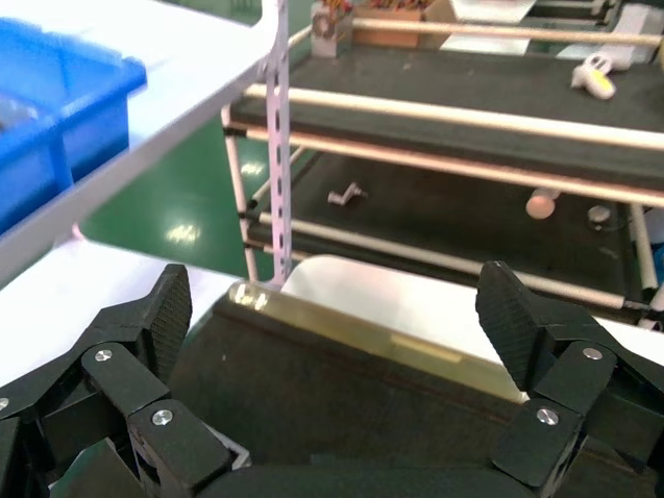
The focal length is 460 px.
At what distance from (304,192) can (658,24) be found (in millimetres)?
1549

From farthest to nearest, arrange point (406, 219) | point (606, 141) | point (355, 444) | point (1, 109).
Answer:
point (406, 219) > point (606, 141) > point (355, 444) > point (1, 109)

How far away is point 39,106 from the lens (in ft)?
1.08

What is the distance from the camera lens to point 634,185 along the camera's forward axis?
0.92 meters

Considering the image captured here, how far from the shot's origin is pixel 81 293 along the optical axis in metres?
0.74

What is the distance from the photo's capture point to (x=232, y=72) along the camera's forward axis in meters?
0.45

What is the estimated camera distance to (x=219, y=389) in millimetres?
489

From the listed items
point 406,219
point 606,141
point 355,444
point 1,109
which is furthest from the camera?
point 406,219

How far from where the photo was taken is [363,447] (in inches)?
17.65

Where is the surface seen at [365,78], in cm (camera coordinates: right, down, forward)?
(9.0, -47.4, 127.1)

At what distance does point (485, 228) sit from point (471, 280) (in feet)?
0.73

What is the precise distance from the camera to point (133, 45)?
0.49m

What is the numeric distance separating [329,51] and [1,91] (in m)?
1.27

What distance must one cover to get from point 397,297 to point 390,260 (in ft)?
2.09

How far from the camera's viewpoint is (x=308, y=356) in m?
0.52

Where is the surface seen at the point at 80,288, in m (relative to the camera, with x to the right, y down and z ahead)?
(-0.432, 0.067, 0.751)

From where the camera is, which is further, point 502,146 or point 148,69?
point 502,146

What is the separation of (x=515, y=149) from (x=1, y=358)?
39.53 inches

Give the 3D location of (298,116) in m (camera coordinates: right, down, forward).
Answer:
(-0.081, -0.316, 1.081)

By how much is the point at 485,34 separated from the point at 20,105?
154.1 cm

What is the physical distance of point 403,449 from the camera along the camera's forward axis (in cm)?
44.8

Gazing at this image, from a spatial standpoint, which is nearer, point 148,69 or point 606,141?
point 148,69

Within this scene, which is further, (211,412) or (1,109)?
(211,412)
